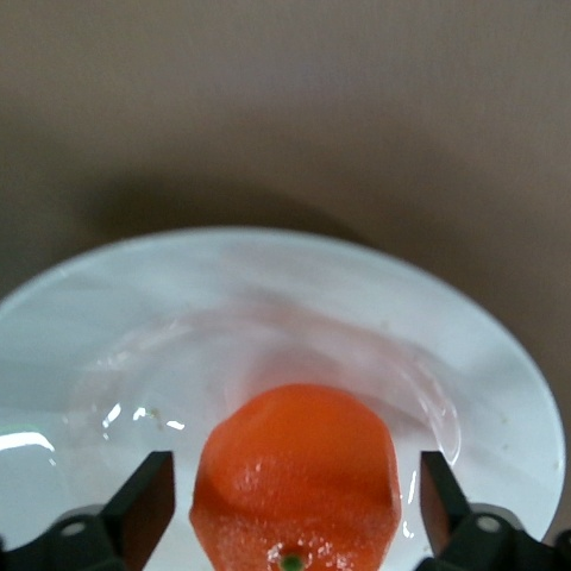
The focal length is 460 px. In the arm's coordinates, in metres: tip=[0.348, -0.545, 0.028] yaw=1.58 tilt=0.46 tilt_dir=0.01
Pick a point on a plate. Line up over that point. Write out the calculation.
Plate: pixel (86, 346)
Going straight down, the gripper lands at: (300, 401)
Gap right in the image ≈ -0.070 m
Gap up in the image ≈ 0.044 m
Image right, in the arm's axes = (cos(yaw), sin(yaw)) = (cos(1.58), sin(1.58)) = (-0.009, 1.000)
Image up, in the arm's axes = (-sin(yaw), cos(yaw)) = (-1.000, -0.009)
Move = gap right × image right + gap up × image up = -0.070 × (-0.009, 1.000) + 0.044 × (-1.000, -0.009) = (-0.043, -0.070) m
Goal = tip + move = (0.348, -0.545) + (-0.043, -0.070) = (0.305, -0.615) m
Length of the move = √((-0.043)² + (-0.070)²) = 0.082 m
Lined up before the move (within 0.02 m)? 0.082 ≥ 0.02, so no
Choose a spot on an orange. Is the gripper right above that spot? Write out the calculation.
Orange: pixel (296, 477)
Going straight down, the gripper lands at: (300, 401)
Gap right in the image ≈ 0.002 m
Gap up in the image ≈ 0.023 m, ignoring height (the point only appears below the landing spot because of the viewpoint)
Image right, in the arm's axes = (cos(yaw), sin(yaw)) = (cos(1.58), sin(1.58)) = (-0.009, 1.000)
Image up, in the arm's axes = (-sin(yaw), cos(yaw)) = (-1.000, -0.009)
Move = gap right × image right + gap up × image up = 0.002 × (-0.009, 1.000) + 0.023 × (-1.000, -0.009) = (-0.023, 0.002) m
Goal = tip + move = (0.348, -0.545) + (-0.023, 0.002) = (0.325, -0.543) m
Length of the move = √((-0.023)² + 0.002²) = 0.023 m
Lined up (within 0.02 m)? 0.023 ≥ 0.02, so no
